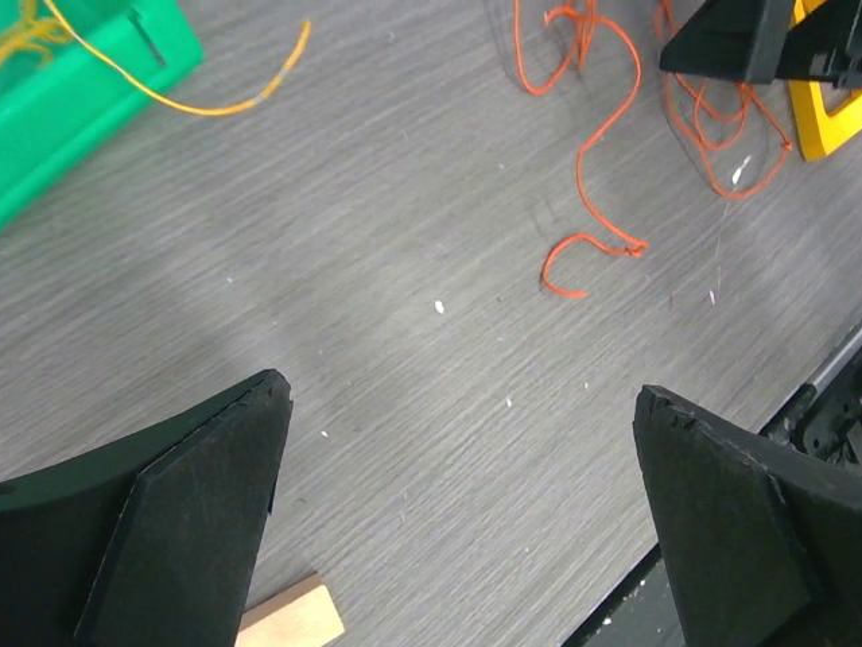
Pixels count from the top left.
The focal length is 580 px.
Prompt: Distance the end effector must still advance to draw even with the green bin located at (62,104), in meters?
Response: About 0.093 metres

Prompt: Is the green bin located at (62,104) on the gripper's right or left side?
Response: Left

